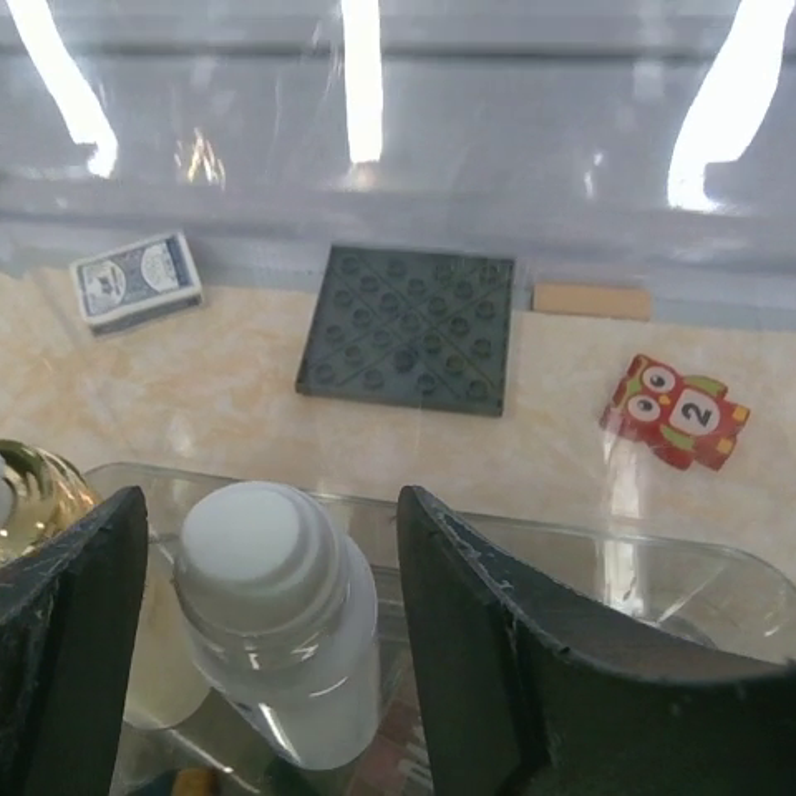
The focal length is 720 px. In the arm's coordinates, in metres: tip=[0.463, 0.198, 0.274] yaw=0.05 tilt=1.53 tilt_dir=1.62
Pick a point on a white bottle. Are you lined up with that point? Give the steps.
White bottle: at (274, 581)
Where the gripper would land, going straight down: (345, 759)
Offset right in the picture ≈ 0.002 m
Offset up in the picture ≈ -0.022 m (as if seen from straight overhead; perspective puts the point's pixel above the landing spot)
Picture right, in the arm's axes = (cos(yaw), sin(yaw)) = (cos(0.05), sin(0.05)) = (0.999, 0.050)
Picture up, in the arm's axes = (-sin(yaw), cos(yaw)) = (-0.050, 0.999)
Move = offset right × picture right + offset up × picture up = 0.002 × (0.999, 0.050) + (-0.022) × (-0.050, 0.999) = (0.003, -0.022) m
Goal = tip + move = (0.463, 0.198) + (0.003, -0.022) = (0.466, 0.176) m
Length of the move = √(0.003² + (-0.022)²) = 0.022 m
Lined up (within 0.02 m)? 0.022 ≥ 0.02, so no
